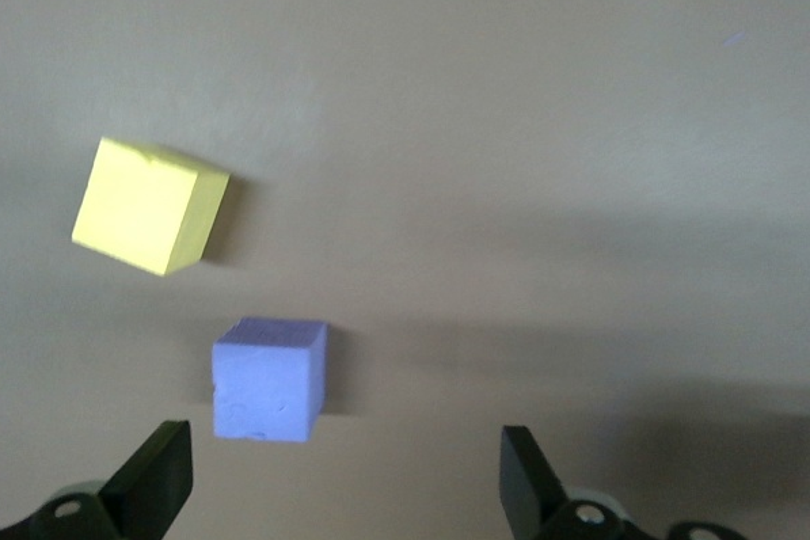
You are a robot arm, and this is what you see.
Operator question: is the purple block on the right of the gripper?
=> No.
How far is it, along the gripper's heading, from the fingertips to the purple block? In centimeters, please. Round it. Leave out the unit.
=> 15
